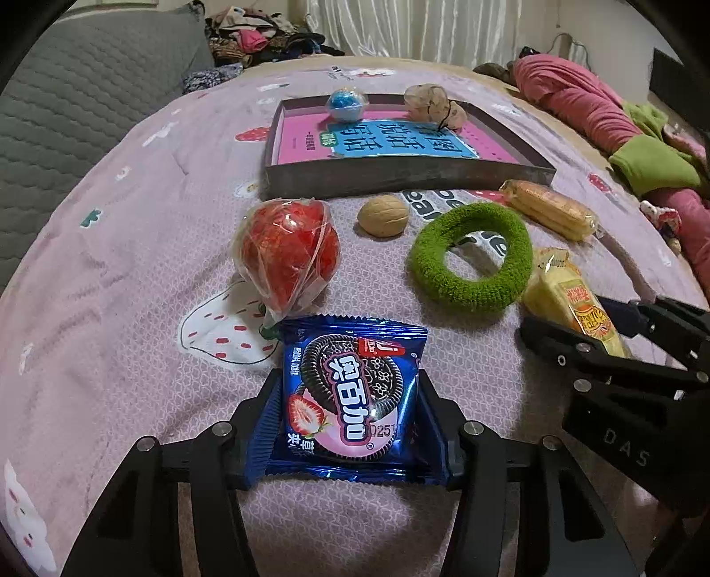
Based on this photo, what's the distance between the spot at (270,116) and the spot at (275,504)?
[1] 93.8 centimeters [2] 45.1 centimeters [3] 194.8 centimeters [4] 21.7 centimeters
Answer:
[2]
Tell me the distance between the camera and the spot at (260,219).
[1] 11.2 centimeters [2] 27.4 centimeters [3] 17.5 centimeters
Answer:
[1]
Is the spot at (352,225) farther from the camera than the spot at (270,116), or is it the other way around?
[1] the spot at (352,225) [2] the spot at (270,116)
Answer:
[2]
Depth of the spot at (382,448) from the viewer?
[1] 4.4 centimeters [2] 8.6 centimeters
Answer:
[2]
